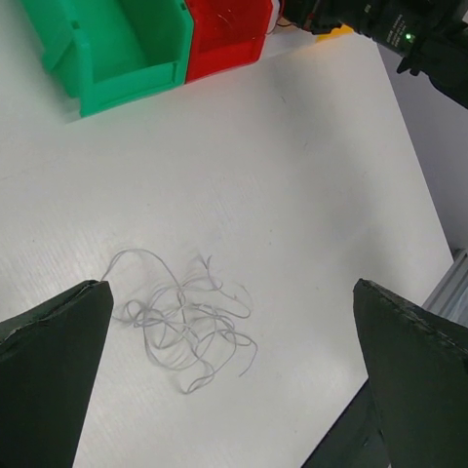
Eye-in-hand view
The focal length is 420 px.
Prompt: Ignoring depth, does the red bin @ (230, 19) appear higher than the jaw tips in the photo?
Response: Yes

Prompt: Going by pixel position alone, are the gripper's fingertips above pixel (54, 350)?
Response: Yes

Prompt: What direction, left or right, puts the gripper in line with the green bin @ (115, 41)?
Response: Left

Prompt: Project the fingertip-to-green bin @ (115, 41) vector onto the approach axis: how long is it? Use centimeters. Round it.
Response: 33 cm

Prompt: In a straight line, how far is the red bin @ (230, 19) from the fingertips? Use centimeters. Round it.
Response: 43 cm

